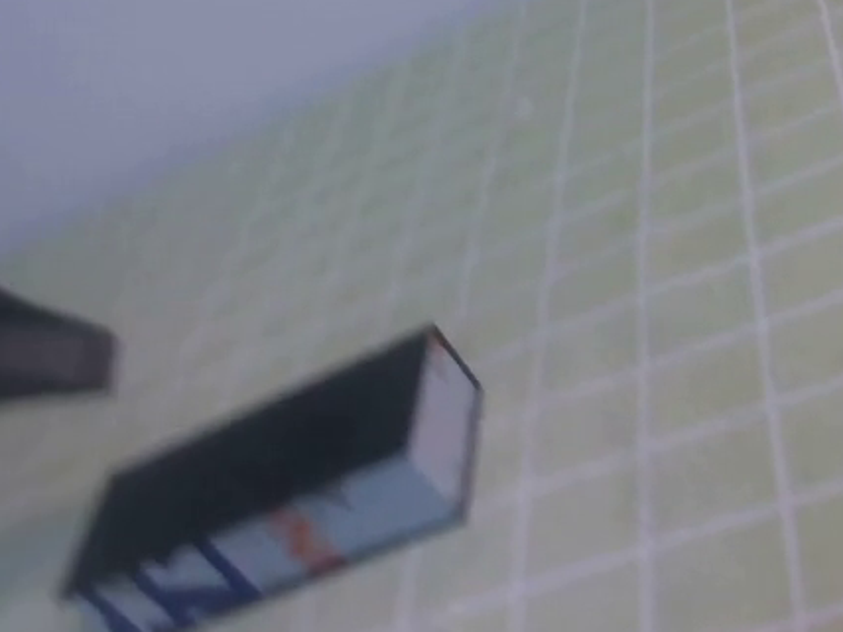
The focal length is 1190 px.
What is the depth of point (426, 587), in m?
0.417
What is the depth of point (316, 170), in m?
0.737
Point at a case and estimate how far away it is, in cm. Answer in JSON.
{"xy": [280, 493], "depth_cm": 43.7}
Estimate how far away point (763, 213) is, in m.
0.467
